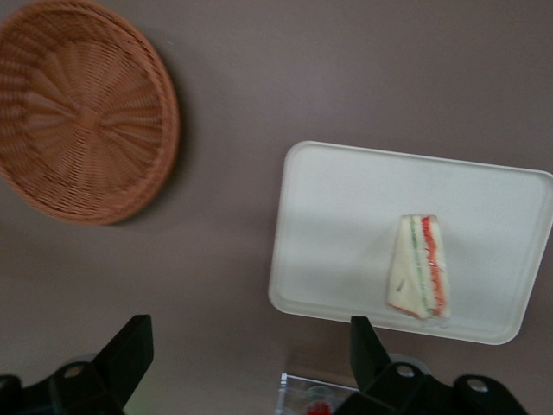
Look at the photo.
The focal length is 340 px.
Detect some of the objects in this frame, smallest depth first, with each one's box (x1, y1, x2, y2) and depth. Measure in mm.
- sandwich: [387, 214, 450, 319]; 453 mm
- white plastic tray: [269, 142, 553, 344]; 491 mm
- brown wicker basket: [0, 0, 180, 224]; 493 mm
- clear plastic container: [275, 374, 357, 415]; 559 mm

